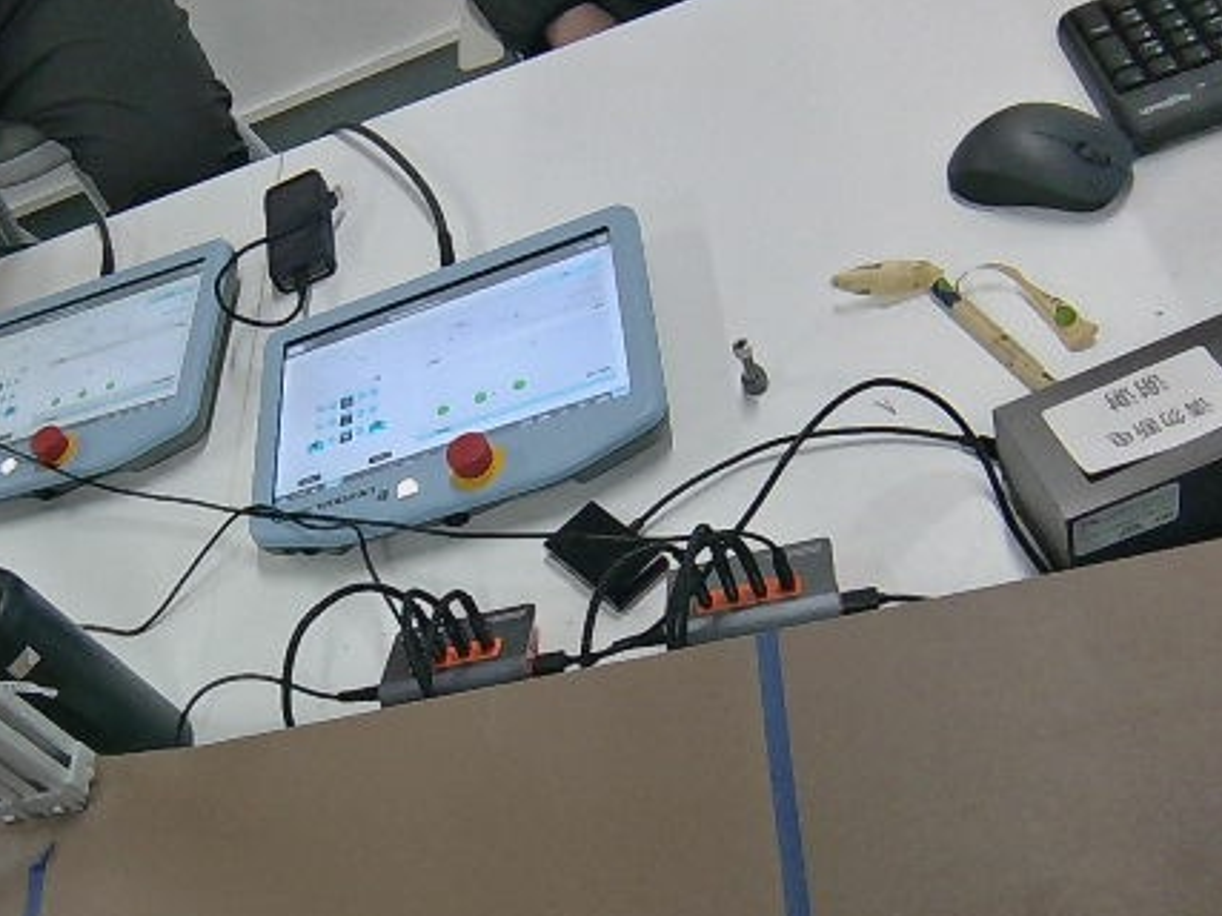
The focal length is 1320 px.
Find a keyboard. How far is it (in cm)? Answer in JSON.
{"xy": [1180, 55], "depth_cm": 80.8}
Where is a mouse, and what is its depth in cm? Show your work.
Pixel: (1045, 156)
Opposite edges: (1038, 205), (1045, 105)
Apparent size = √((1045 - 1038)² + (205 - 105)²) = 100 px
True size ≈ 6.2 cm
Depth = focal length × true size / apparent size = 1320 × 6.2 / 100 = 81.8 cm
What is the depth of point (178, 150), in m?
1.308
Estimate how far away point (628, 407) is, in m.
0.821
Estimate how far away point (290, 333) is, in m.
1.012
